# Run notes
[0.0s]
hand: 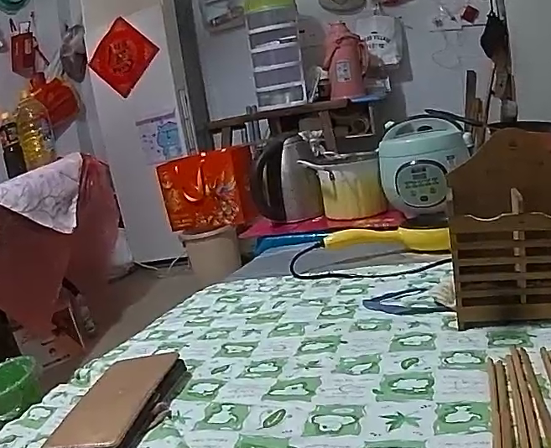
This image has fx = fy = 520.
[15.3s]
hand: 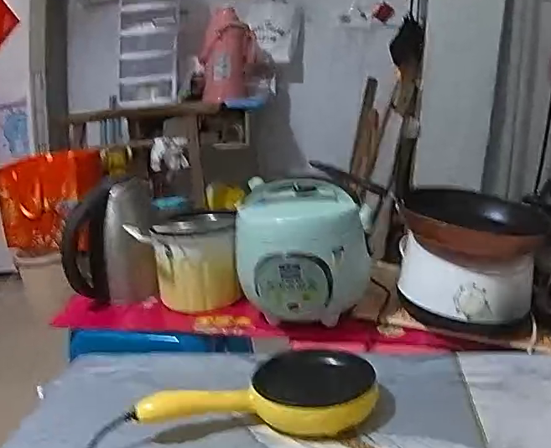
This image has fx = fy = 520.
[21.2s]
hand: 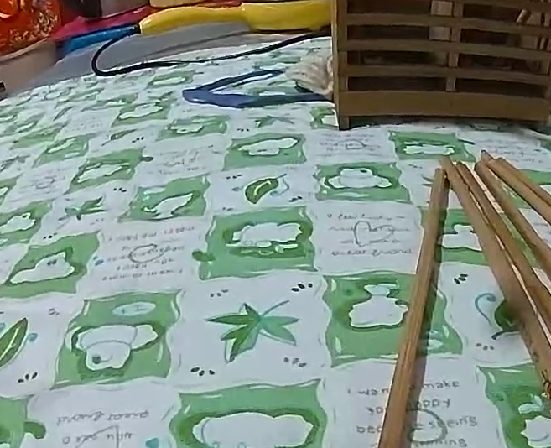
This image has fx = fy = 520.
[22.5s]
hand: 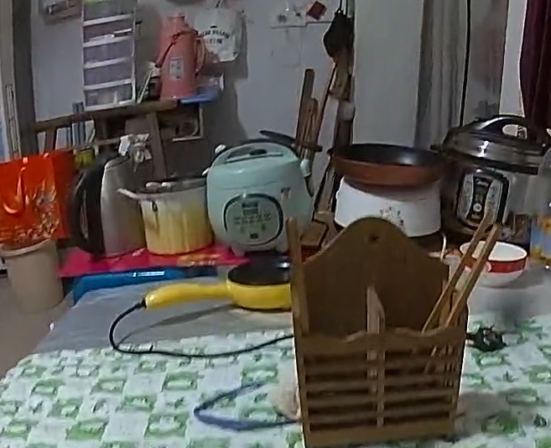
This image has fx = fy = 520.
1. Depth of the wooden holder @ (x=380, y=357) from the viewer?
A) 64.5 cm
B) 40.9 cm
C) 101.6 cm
B
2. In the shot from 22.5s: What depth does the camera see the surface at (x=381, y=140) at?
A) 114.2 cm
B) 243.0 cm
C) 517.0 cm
B
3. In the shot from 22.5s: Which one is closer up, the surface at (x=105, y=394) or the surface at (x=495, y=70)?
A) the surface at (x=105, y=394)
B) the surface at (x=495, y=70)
A
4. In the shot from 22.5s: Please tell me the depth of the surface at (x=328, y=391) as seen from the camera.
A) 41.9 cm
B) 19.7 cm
A
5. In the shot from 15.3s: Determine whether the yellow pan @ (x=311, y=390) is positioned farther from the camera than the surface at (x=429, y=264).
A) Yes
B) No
B
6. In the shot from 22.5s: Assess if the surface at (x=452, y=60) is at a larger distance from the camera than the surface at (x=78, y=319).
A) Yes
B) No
A
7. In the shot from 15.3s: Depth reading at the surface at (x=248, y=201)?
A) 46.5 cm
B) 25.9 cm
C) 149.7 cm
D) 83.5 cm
D
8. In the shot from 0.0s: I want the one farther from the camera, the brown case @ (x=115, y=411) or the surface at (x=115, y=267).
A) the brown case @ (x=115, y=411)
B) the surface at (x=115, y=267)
B
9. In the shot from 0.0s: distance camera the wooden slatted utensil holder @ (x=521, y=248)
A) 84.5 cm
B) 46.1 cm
B
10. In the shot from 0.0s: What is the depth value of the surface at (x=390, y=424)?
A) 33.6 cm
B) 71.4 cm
A
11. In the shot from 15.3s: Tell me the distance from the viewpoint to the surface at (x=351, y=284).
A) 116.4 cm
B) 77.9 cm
B
